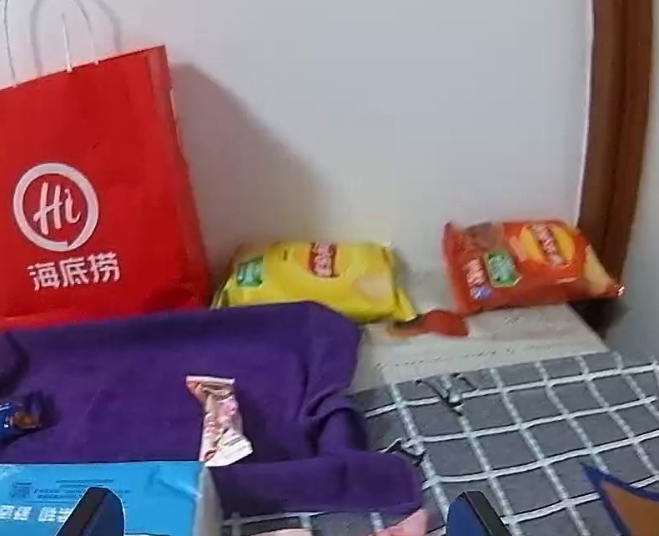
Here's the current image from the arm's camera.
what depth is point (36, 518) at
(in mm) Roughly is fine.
211 mm
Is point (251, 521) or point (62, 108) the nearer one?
point (251, 521)
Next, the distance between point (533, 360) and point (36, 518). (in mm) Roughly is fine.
392 mm
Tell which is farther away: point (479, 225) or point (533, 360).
point (479, 225)
